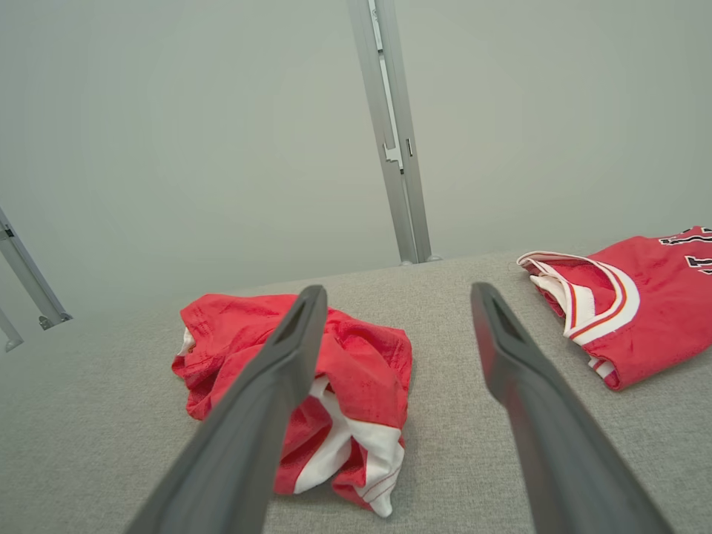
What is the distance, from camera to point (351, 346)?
0.854ft

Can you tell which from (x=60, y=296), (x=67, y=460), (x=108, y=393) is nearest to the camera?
(x=67, y=460)

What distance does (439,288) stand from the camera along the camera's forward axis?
424 mm

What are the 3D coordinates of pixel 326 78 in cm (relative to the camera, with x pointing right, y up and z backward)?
(-5.6, 35.9, -69.4)

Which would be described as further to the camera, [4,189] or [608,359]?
[4,189]

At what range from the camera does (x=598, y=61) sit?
0.61m

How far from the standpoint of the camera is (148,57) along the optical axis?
2.386ft

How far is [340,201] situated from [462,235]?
27.7 centimetres

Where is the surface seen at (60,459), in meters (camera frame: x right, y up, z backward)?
(-0.253, -0.165, -0.317)

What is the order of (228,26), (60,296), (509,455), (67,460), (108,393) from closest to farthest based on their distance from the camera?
(509,455) < (67,460) < (108,393) < (228,26) < (60,296)

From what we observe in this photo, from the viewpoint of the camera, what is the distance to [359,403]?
19.8 cm

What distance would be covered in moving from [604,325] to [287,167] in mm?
667

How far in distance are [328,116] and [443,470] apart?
66.5 centimetres

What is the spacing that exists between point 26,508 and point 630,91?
3.185ft

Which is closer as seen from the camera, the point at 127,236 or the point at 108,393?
the point at 108,393

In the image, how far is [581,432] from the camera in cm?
6.1

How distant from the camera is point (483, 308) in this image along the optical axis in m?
0.09

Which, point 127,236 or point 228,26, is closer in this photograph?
point 228,26

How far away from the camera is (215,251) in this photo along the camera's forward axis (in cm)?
89.5

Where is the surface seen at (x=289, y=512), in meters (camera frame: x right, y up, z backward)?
(-0.042, -0.153, -0.228)

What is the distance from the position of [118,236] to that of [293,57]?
0.61 metres

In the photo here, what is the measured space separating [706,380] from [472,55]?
622 millimetres

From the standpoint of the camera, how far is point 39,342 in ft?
1.89
